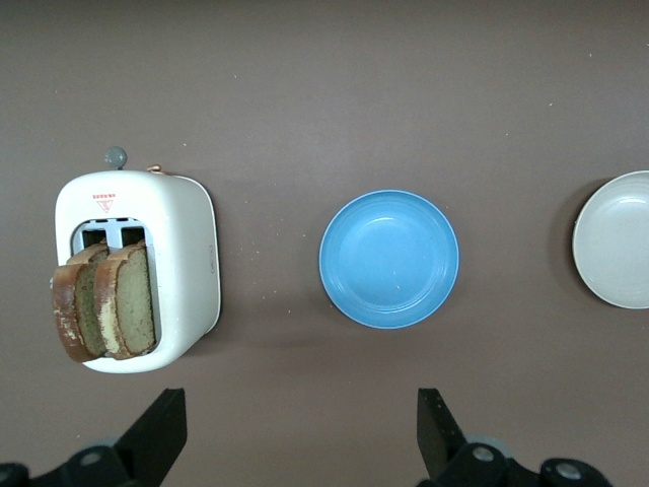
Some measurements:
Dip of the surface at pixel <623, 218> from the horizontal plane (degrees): 1
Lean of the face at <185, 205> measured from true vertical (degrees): 2
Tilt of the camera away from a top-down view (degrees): 5
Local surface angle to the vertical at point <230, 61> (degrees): 90
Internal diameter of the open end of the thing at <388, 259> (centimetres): 19
